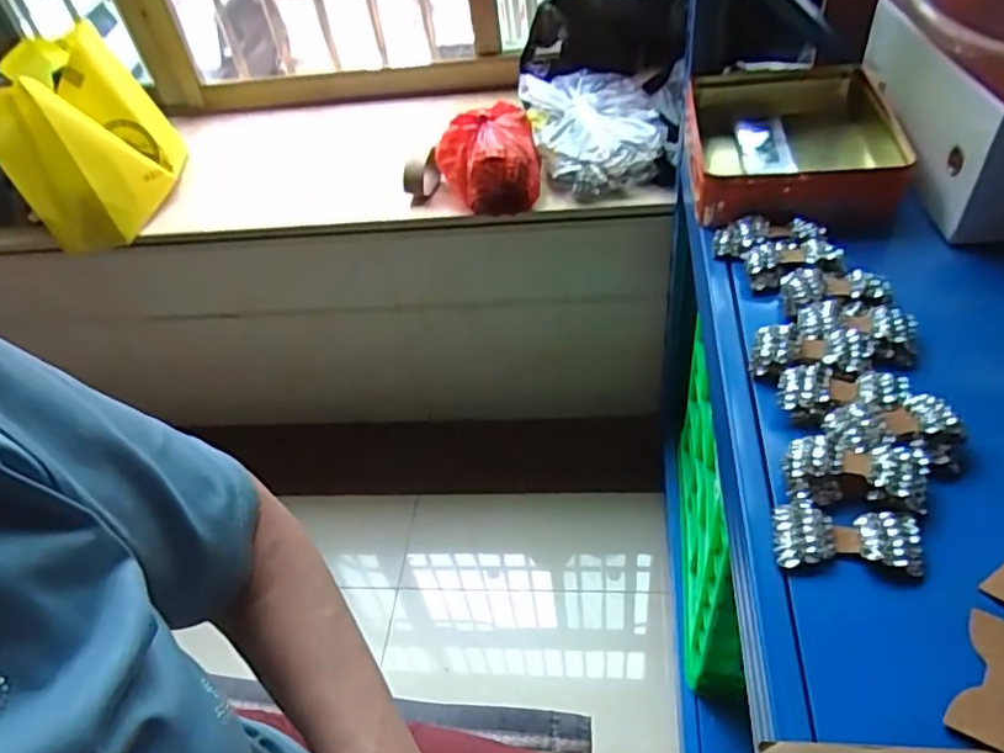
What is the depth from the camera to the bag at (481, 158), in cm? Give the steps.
Edges: (501, 100), (501, 216)
Physical size across the line of sight ~ 17.8 cm
Size in the image = 216 - 100 = 116 px
Focal length ~ 690 px
Distance from the camera = focal length * physical size / size in the image = 690 * 17.8 / 116 = 105.9 cm
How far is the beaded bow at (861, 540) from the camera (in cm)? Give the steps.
Edges: (772, 532), (923, 543)
Physical size across the line of sight ~ 9.7 cm
Size in the image = sqrt((923 - 772)**2 + (543 - 532)**2) = 151 px
Distance from the camera = focal length * physical size / size in the image = 690 * 9.7 / 151 = 44.3 cm
